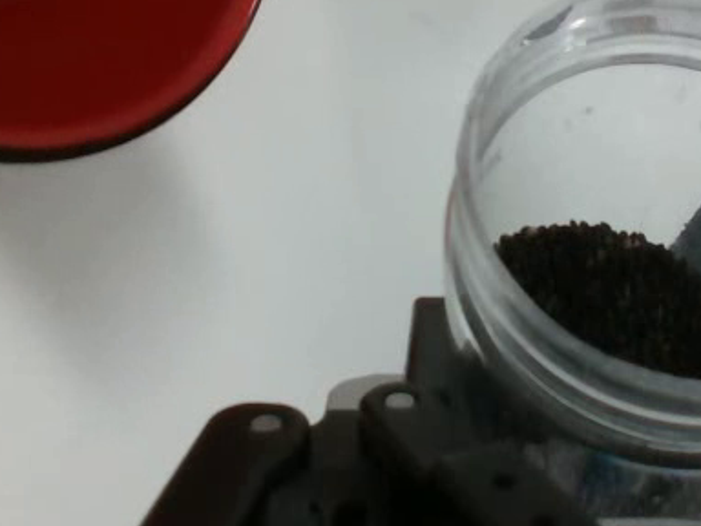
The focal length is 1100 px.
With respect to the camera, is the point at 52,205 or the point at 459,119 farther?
the point at 459,119

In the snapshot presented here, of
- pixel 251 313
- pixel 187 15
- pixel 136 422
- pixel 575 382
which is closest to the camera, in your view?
pixel 575 382

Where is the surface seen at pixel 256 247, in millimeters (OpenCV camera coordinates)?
(-33, -6, 394)

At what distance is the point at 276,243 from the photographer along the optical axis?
40.0cm

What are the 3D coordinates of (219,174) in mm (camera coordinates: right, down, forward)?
(-44, -30, 379)

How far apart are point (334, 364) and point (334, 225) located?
5.4 cm

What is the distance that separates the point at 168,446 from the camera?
376 millimetres

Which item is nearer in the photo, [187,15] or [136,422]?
[187,15]

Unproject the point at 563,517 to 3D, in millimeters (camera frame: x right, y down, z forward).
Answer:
(21, 25, 108)

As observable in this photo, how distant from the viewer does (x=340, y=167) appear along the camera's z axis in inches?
16.48

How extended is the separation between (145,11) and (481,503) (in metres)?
0.227

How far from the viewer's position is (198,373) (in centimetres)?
38.1

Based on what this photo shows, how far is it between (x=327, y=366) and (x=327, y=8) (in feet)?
0.442

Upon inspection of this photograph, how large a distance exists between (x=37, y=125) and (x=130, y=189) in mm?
93

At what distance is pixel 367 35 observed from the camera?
0.423 metres

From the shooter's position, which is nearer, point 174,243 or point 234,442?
point 234,442

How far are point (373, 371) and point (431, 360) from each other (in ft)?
0.927

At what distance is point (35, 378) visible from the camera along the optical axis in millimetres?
338

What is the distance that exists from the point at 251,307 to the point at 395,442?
26.4 cm

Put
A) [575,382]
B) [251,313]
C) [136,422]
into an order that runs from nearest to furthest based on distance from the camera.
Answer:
[575,382]
[136,422]
[251,313]

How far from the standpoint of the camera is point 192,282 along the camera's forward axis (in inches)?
14.78

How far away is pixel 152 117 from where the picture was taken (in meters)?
0.282

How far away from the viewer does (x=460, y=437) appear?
0.437ft
